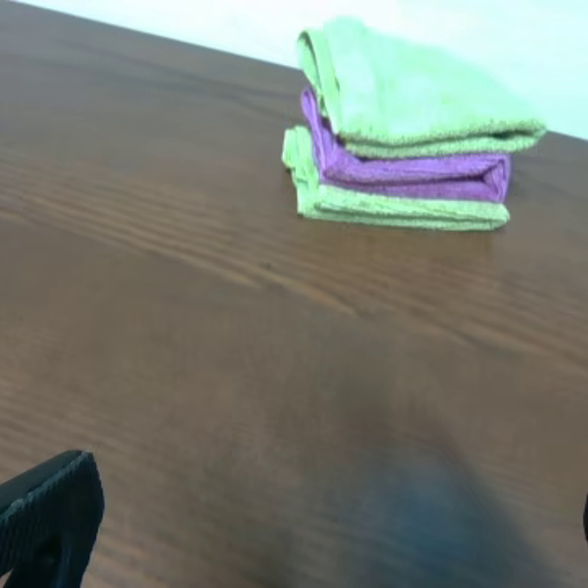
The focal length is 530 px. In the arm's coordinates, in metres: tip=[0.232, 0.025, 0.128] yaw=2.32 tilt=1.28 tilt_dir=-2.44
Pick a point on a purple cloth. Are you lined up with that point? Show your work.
Purple cloth: at (469, 177)
Where the gripper would land if lowered vertically: below the image
Error right in the image ≈ 0.106 m
Error up in the image ≈ 0.287 m
Image right, in the arm's axes = (cos(yaw), sin(yaw)) = (cos(2.32), sin(2.32)) = (-0.681, 0.732)
Image up, in the arm's axes = (-sin(yaw), cos(yaw)) = (-0.732, -0.681)
Move = error right × image right + error up × image up = 0.106 × (-0.681, 0.732) + 0.287 × (-0.732, -0.681) = (-0.282, -0.118) m
Target = tip + move = (0.232, 0.025) + (-0.282, -0.118) = (-0.050, -0.093) m
Length of the move = √((-0.282)² + (-0.118)²) = 0.306 m
Lined up (within 0.02 m)? 0.306 ≥ 0.02, so no
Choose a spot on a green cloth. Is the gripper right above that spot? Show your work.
Green cloth: at (410, 105)
Where the gripper would land if lowered vertically: below the image
Error right in the image ≈ 0.054 m
Error up in the image ≈ 0.296 m
Image right, in the arm's axes = (cos(yaw), sin(yaw)) = (cos(2.32), sin(2.32)) = (-0.681, 0.732)
Image up, in the arm's axes = (-sin(yaw), cos(yaw)) = (-0.732, -0.681)
Move = error right × image right + error up × image up = 0.054 × (-0.681, 0.732) + 0.296 × (-0.732, -0.681) = (-0.253, -0.162) m
Target = tip + move = (0.232, 0.025) + (-0.253, -0.162) = (-0.021, -0.137) m
Length of the move = √((-0.253)² + (-0.162)²) = 0.300 m
Lined up (within 0.02 m)? 0.300 ≥ 0.02, so no
